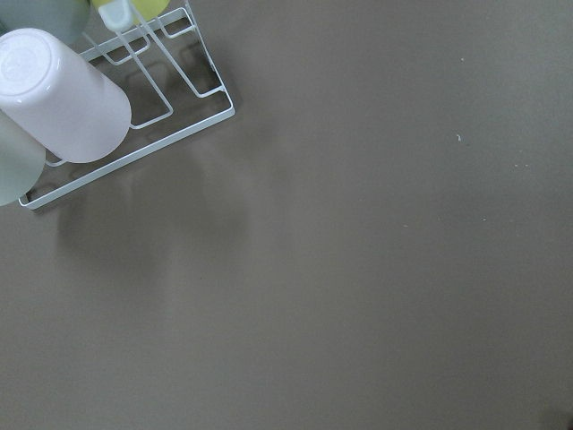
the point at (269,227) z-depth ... 405mm
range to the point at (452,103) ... 423mm
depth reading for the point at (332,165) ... 415mm
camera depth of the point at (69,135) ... 304mm
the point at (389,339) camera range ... 377mm
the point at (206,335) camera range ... 386mm
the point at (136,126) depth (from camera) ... 420mm
